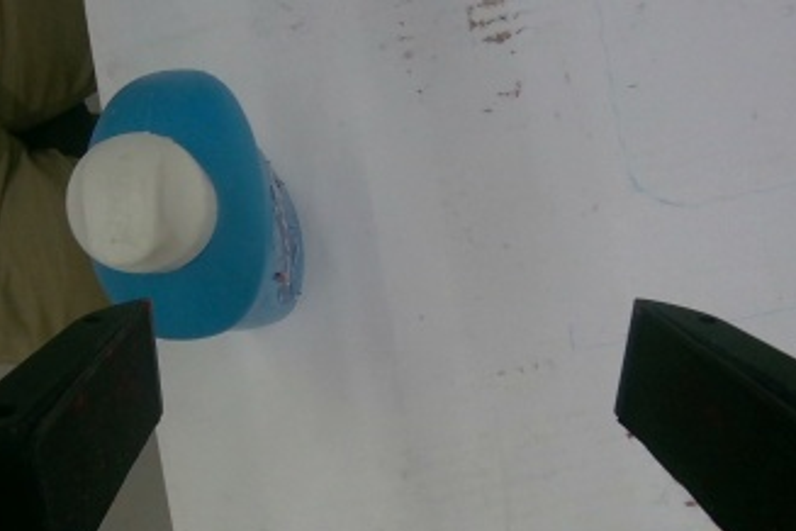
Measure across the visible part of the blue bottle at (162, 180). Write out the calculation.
Actual size ≈ 7.4 cm
Endpoints: (116, 97), (243, 327)
Size in pixels = √((243 - 116)² + (327 - 97)²) = 263 px
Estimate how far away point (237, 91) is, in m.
0.310
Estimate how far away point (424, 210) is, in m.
0.309
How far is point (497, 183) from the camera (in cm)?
31.0
